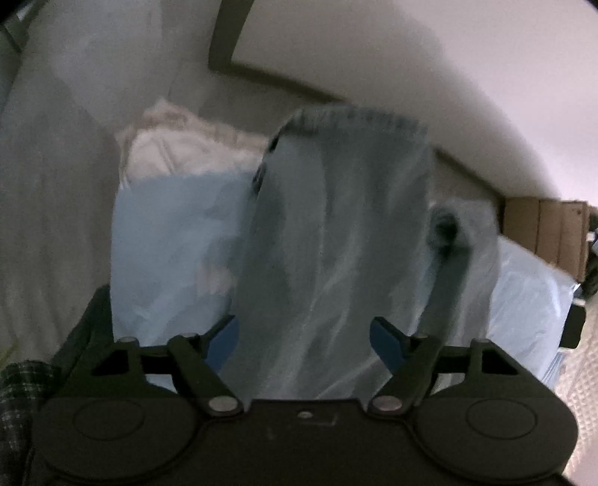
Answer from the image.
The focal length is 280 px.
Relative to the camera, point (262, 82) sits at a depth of seventy-four centimetres.
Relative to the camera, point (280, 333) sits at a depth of twenty-one centimetres.
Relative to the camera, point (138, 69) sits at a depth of fifty-nine centimetres.
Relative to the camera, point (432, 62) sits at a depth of fifty centimetres.
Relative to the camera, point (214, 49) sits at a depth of fifty-eight centimetres.
